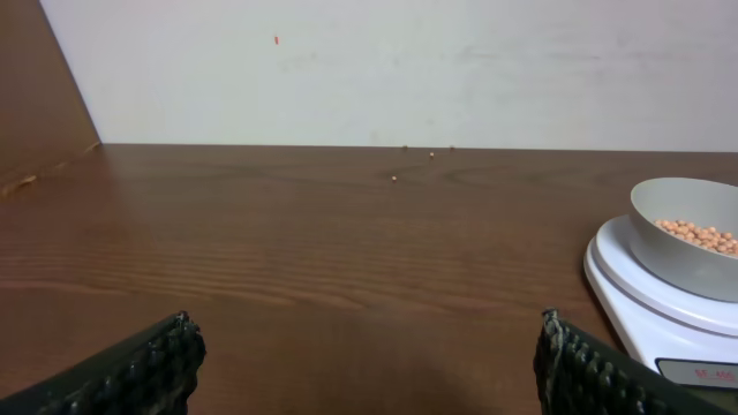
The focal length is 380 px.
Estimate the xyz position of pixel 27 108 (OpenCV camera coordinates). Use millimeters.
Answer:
(-504, -145, 541)

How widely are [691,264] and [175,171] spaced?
0.607m

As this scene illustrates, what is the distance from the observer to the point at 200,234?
0.418 metres

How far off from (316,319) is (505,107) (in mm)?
433

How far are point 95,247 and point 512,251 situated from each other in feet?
1.454

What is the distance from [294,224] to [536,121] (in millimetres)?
399

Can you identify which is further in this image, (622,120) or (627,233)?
(622,120)

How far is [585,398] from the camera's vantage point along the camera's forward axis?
0.082 metres

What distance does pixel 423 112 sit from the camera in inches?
22.94

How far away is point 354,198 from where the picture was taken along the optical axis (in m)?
0.478

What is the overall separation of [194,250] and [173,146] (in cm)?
33.1

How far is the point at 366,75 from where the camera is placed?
56.3 centimetres

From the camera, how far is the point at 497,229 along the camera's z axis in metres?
0.411

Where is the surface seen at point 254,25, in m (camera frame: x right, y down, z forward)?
(-0.172, -0.266, 0.542)

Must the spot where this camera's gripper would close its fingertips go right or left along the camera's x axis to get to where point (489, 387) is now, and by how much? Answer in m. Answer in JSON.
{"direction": "right", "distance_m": 0.081}

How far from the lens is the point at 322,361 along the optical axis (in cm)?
27.6

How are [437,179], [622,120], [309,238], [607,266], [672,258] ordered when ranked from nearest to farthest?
[672,258] → [607,266] → [309,238] → [437,179] → [622,120]

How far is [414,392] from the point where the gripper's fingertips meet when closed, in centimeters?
18.5

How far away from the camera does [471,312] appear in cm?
31.2

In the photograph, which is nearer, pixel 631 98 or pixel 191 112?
pixel 631 98

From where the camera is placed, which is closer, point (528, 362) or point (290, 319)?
point (528, 362)

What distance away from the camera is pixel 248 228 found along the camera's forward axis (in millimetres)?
424

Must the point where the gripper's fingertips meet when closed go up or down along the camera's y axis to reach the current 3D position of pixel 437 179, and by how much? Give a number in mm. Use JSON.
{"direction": "up", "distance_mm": 74}

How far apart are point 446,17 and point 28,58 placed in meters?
0.606

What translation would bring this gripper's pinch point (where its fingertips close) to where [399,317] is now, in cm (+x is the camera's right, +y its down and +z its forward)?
(2.3, 5.7, 21.5)

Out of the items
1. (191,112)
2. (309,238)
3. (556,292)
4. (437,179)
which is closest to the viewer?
(556,292)

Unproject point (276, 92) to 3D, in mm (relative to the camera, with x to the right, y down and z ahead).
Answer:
(-152, -182, 590)
